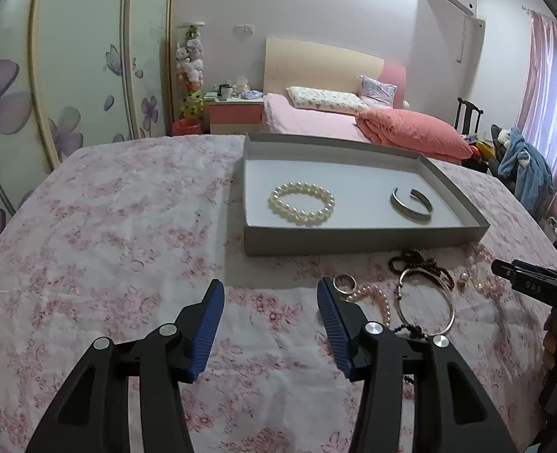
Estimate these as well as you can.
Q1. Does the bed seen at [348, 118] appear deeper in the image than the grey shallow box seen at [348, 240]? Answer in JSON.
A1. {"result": true}

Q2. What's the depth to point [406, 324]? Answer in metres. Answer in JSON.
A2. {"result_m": 0.163}

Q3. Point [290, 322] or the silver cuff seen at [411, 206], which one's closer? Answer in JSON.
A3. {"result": "point [290, 322]"}

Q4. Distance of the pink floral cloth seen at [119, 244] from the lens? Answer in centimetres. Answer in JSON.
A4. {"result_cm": 19.4}

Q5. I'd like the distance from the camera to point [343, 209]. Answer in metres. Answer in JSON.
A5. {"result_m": 0.267}

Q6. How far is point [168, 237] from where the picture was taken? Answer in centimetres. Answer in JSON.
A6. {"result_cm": 20.9}

